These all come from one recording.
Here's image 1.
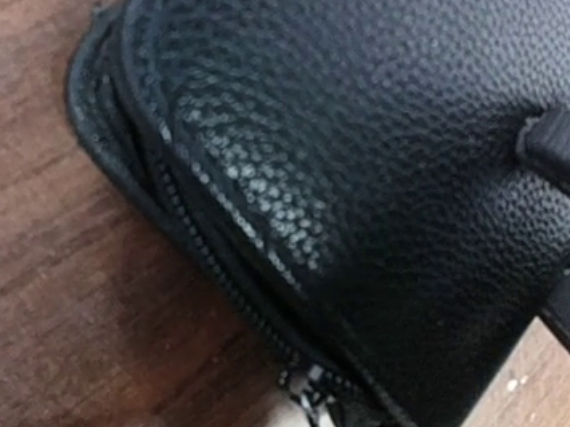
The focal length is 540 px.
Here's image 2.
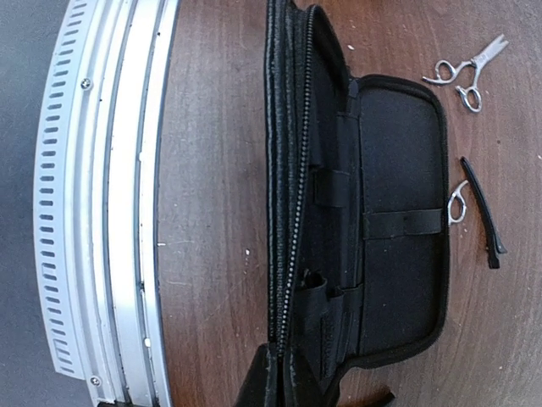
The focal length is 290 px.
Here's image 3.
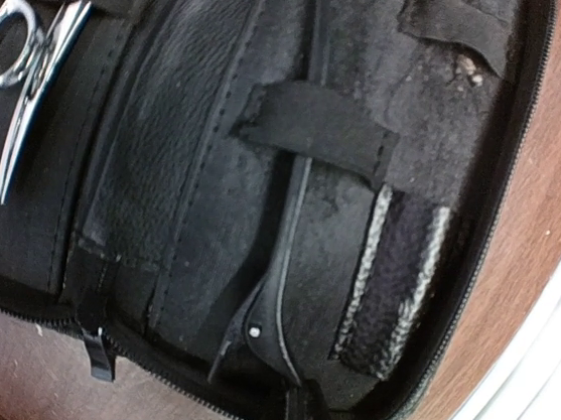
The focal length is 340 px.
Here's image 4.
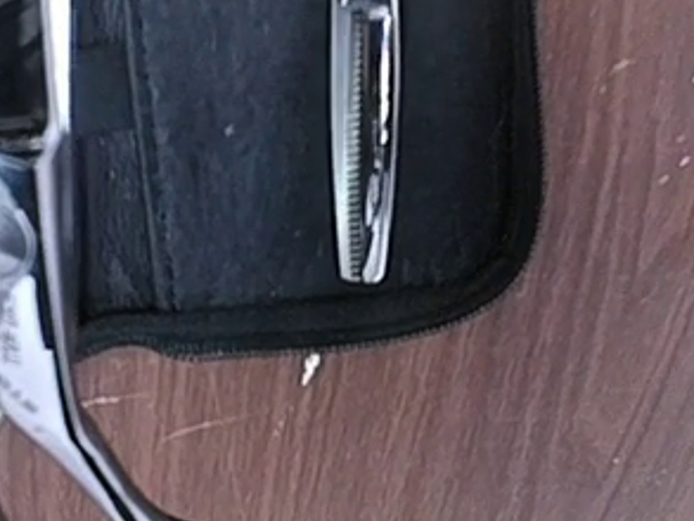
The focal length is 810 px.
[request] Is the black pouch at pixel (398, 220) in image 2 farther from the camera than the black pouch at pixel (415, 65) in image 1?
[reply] yes
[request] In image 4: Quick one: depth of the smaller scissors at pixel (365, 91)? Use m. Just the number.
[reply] 0.164
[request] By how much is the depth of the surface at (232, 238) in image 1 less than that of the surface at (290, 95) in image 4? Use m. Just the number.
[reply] 0.089
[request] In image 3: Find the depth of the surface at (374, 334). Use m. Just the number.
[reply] 0.091
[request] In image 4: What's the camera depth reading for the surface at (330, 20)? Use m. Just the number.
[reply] 0.158
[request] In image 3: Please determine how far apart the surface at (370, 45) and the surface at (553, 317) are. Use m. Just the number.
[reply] 0.136
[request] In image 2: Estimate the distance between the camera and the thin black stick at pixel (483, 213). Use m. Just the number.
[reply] 0.232
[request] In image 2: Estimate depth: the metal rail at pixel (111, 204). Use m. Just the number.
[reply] 0.207
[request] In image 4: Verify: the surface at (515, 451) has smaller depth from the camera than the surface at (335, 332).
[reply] no
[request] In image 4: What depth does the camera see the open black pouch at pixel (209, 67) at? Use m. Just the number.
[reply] 0.157
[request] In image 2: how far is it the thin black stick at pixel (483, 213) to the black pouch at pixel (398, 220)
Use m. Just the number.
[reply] 0.107
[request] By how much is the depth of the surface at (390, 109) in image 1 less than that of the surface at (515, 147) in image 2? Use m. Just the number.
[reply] 0.158
